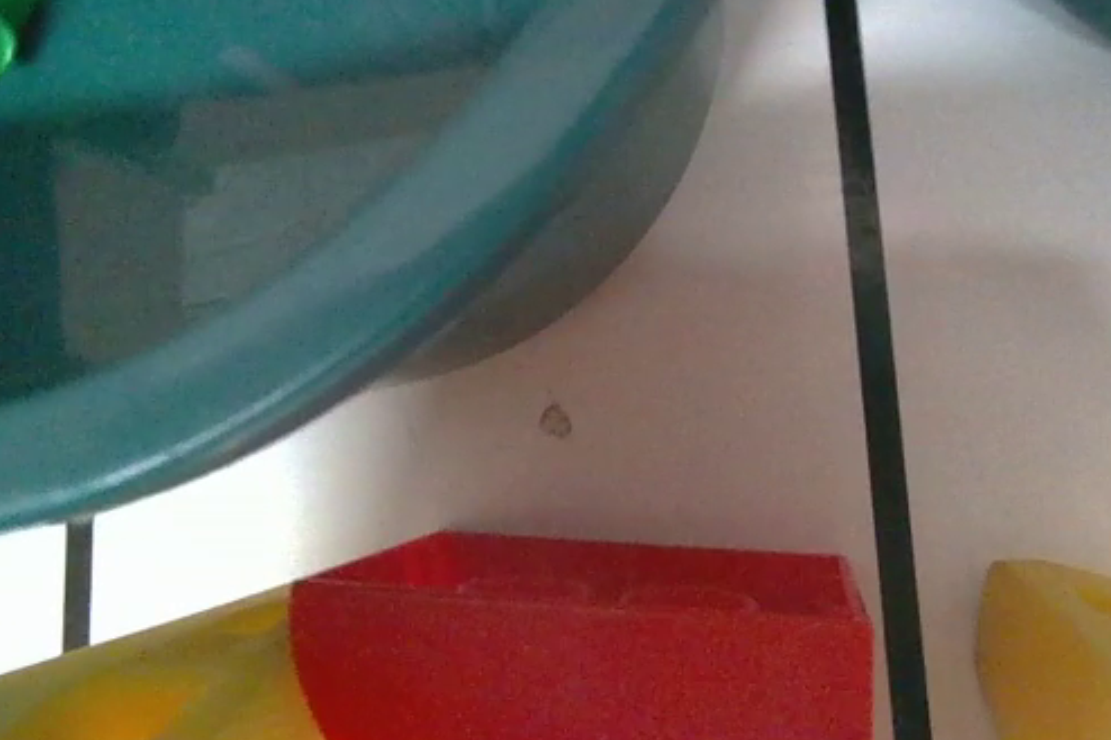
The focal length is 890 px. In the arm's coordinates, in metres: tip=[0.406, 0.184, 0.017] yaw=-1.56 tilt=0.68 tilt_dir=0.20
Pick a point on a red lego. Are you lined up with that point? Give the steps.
Red lego: at (516, 678)
Where the gripper would land if lowered vertically: (677, 616)
Gap right in the image ≈ -0.009 m
Gap up in the image ≈ -0.001 m
Image right, in the arm's axes = (cos(yaw), sin(yaw)) = (cos(-1.56), sin(-1.56)) = (0.011, -1.000)
Image up, in the arm's axes = (-sin(yaw), cos(yaw)) = (1.000, 0.011)
Move = gap right × image right + gap up × image up = -0.009 × (0.011, -1.000) + (-0.001) × (1.000, 0.011) = (-0.001, 0.009) m
Goal = tip + move = (0.406, 0.184) + (-0.001, 0.009) = (0.405, 0.193) m
Distance to move = √((-0.001)² + 0.009²) = 0.009 m
Lined up (within 0.02 m)? 0.009 < 0.02, so yes
